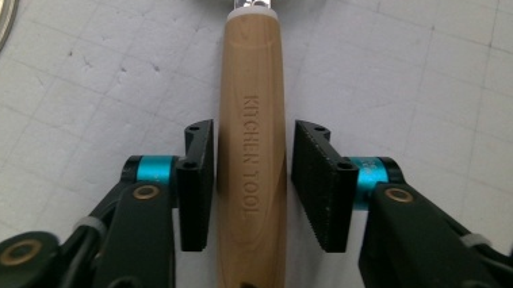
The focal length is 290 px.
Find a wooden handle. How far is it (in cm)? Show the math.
Position in the image: (252, 125)
Opposite edges: (218, 150), (284, 150)
Size in the image = 284 - 218 = 66 px
Physical size ≈ 2.0 cm
Depth = focal length * physical size / size in the image = 290 * 2.0 / 66 = 8.8 cm
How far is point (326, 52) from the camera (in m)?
0.123
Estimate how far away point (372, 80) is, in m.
0.119
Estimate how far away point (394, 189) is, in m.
0.068
